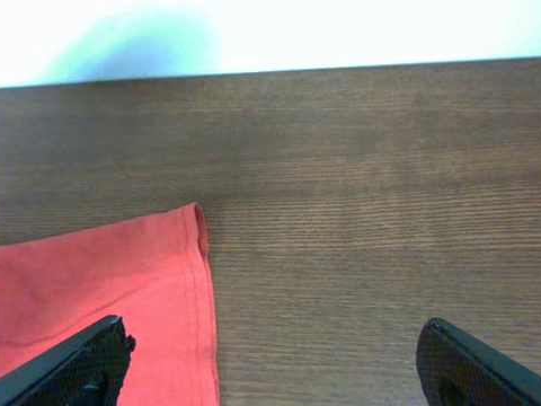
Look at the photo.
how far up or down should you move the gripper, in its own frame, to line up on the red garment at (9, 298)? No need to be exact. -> down: 10 centimetres
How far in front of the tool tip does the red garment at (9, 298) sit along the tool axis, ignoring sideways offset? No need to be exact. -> ~13 centimetres
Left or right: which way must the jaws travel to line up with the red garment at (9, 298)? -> left
